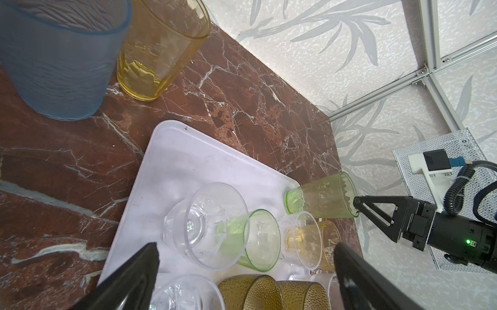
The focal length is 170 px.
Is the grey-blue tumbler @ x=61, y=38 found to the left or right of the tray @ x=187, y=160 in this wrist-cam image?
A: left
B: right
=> A
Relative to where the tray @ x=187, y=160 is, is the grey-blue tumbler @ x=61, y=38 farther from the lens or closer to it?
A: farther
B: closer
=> B
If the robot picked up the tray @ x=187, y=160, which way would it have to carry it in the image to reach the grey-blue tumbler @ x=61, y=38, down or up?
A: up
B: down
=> A
